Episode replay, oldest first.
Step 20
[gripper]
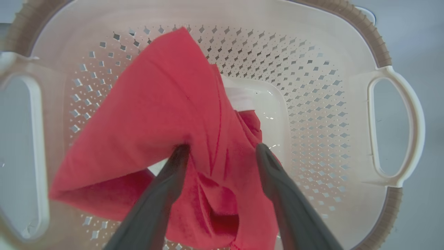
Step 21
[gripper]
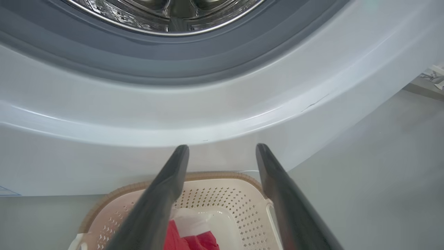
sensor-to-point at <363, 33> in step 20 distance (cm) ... 13
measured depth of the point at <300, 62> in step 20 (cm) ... 19
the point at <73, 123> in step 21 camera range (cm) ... 18
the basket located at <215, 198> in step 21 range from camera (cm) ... 38
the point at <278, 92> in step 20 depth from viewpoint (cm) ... 24
